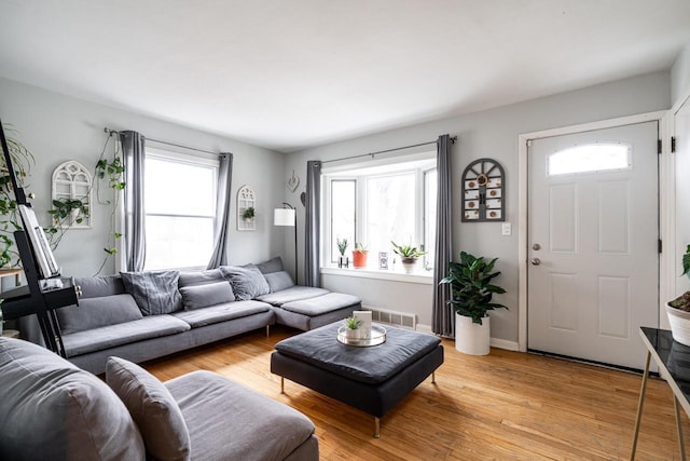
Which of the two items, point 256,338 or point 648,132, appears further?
point 256,338

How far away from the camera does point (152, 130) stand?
3.70 m

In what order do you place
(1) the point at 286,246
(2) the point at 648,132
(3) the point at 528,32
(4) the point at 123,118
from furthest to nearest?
(1) the point at 286,246, (4) the point at 123,118, (2) the point at 648,132, (3) the point at 528,32

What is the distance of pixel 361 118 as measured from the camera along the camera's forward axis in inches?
147

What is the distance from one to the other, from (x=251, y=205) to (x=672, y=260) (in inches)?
184

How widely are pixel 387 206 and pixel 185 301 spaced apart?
292 centimetres

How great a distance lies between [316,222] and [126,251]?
94.5 inches

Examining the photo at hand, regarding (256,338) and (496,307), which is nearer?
(496,307)

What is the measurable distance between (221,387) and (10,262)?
2.48 metres

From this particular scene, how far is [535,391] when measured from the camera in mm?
2484

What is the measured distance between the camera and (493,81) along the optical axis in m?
2.80

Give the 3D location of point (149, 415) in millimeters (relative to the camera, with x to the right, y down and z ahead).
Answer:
(-645, 608, 1038)

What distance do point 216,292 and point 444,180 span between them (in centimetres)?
298

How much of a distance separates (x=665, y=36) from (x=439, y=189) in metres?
2.05

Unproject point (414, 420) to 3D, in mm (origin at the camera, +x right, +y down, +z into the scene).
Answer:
(464, 1265, 2100)

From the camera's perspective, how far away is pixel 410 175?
4.45 meters

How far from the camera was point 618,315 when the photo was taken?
2.82m

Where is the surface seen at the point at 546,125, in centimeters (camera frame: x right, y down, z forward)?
(200, -104, 313)

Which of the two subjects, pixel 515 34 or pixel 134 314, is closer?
pixel 515 34

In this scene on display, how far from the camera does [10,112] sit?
9.08ft

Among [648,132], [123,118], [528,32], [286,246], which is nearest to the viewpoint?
[528,32]

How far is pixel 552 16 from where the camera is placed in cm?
196

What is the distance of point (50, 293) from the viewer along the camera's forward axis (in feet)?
6.75
